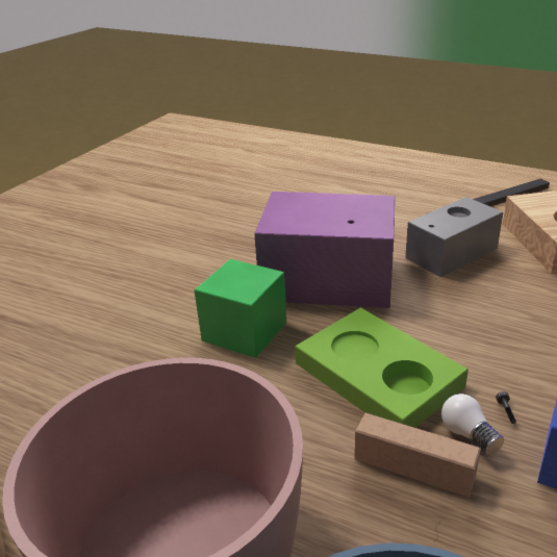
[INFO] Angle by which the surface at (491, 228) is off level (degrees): 90°
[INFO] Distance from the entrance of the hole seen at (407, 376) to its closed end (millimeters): 11 millimetres
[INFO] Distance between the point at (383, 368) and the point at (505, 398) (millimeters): 68 millimetres
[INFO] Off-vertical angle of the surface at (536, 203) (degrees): 90°
